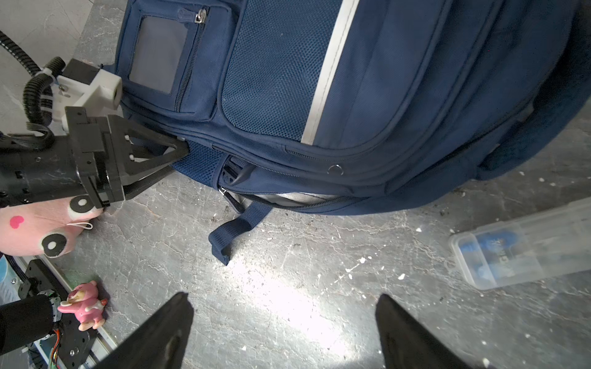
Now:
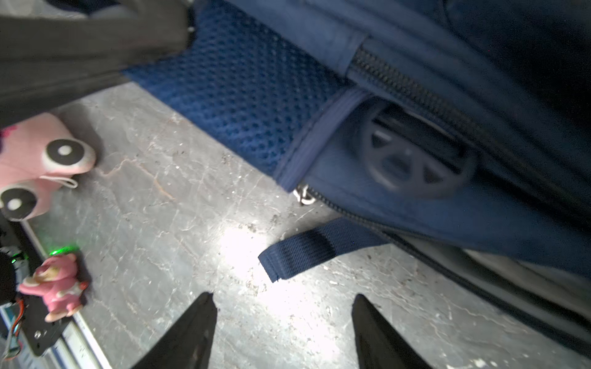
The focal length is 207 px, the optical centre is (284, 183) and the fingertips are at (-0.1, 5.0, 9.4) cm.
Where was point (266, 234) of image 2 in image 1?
[223, 220]
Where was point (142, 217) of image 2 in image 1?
[141, 237]
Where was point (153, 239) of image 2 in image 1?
[150, 250]
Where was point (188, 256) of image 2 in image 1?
[175, 254]
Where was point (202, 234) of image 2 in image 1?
[183, 234]
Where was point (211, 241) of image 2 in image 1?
[190, 237]
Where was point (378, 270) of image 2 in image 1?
[293, 221]
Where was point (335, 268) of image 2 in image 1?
[269, 229]
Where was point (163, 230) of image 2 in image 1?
[156, 241]
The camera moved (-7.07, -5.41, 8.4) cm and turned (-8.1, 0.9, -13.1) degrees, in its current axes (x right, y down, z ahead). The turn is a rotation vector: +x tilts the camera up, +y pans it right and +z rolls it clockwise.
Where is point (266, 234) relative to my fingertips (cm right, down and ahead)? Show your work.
Match in image 1: (223, 220)
Lens distortion: small
With the camera's turn undone = (223, 220) rotated by (8.1, -0.9, 13.1) degrees = (217, 176)
Shift in y = 176 - 234 = -58 px
Pixels from centre = 176 - 183 = -7 px
Depth = (focal length · move down - pixels from centre · move ahead) / shift = (207 · (-5.41) - (-7) · 8.4) / (-58) = (-1119.87 - (-58.8)) / (-58) = -1061.07 / (-58) = 18.3 cm
Right of the camera ≈ -1.7 cm
Down from the camera ≈ 4.2 cm
Offset = (right, down, depth) - fingertips = (-1.7, 4.2, 18.3) - (-0.1, 5.0, 9.4) = (-1.6, -0.8, 8.9) cm
If I closed now, would that point be between the fingertips? no
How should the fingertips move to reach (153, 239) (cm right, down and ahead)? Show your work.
Match in image 1: (150, 250)
Lens distortion: small
With the camera's turn undone = (150, 250) rotated by (8.1, -0.9, 13.1) degrees = (140, 188)
Shift in y = 188 - 239 = -51 px
Pixels from centre = 188 - 183 = 5 px
Depth = (focal length · move down - pixels from centre · move ahead) / shift = (207 · (-5.41) - 5 · 8.4) / (-51) = (-1119.87 - 42) / (-51) = -1161.87 / (-51) = 22.8 cm
Right of the camera ≈ -14.4 cm
Down from the camera ≈ 5.8 cm
Offset = (right, down, depth) - fingertips = (-14.4, 5.8, 22.8) - (-0.1, 5.0, 9.4) = (-14.3, 0.8, 13.4) cm
If I closed now, would that point be between the fingertips? no
